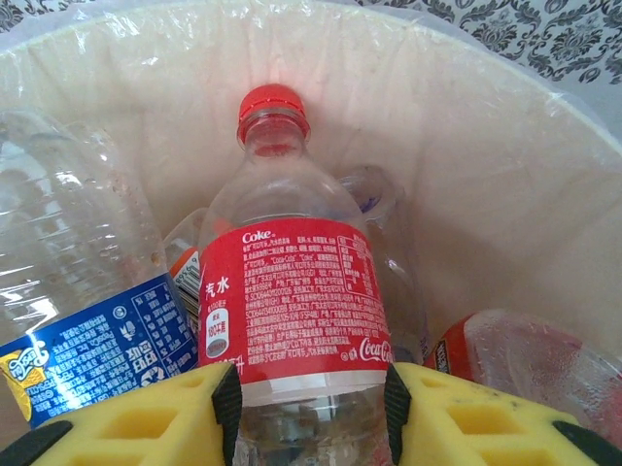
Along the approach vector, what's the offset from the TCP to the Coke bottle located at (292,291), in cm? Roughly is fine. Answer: approximately 2 cm
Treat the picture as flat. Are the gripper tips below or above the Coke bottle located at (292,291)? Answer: below
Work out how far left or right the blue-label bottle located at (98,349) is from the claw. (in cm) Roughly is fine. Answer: left by 6 cm
